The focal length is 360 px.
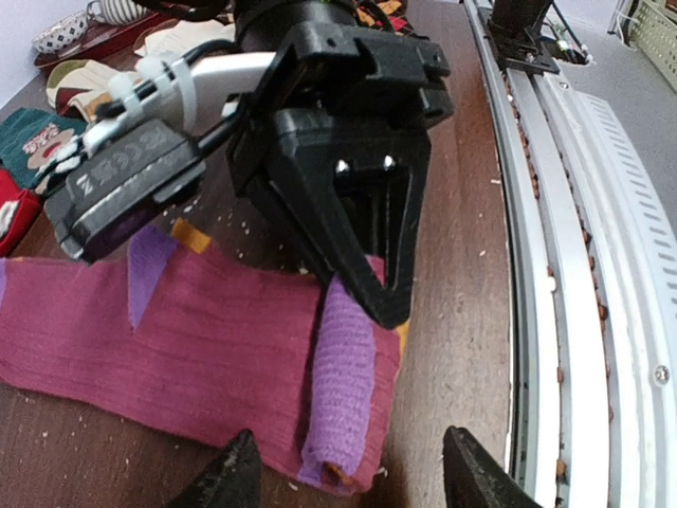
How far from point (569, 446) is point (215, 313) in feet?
0.548

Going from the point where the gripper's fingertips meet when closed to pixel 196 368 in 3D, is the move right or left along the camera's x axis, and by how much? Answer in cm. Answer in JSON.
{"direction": "left", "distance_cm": 6.4}

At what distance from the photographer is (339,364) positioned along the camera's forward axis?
4.67 inches

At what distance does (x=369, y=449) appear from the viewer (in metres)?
0.108

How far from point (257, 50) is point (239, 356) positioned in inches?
4.94

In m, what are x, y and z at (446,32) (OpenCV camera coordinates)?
(0.115, -0.269, 0.343)

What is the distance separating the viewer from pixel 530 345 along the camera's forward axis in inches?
5.89

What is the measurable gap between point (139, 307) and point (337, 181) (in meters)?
0.108

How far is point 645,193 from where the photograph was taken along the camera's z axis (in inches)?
7.75

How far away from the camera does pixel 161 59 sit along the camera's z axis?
0.288 feet

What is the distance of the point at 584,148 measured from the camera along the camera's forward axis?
22.1 centimetres

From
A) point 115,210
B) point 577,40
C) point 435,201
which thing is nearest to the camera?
point 115,210

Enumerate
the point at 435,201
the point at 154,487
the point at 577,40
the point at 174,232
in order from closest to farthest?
the point at 154,487, the point at 174,232, the point at 435,201, the point at 577,40

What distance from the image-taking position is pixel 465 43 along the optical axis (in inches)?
12.78

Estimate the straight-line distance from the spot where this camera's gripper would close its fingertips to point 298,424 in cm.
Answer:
3.5

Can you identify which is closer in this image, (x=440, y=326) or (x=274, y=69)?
(x=274, y=69)

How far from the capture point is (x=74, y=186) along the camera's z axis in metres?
0.079

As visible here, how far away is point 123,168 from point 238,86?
49mm

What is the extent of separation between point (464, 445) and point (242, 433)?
0.193 feet

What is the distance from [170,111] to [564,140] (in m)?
0.263

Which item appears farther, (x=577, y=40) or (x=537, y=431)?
(x=577, y=40)

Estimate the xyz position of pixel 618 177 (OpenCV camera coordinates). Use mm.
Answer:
(199, -64, 205)

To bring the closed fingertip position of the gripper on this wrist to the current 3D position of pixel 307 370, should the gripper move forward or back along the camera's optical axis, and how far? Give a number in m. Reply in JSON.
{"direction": "forward", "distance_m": 0.039}

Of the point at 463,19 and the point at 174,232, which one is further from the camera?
the point at 463,19

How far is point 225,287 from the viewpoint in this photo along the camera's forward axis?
156 millimetres

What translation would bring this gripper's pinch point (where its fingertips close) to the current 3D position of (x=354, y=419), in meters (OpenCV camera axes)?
(0.001, -0.001, 0.016)

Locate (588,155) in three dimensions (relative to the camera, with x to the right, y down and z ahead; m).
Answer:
(0.181, -0.082, 0.217)
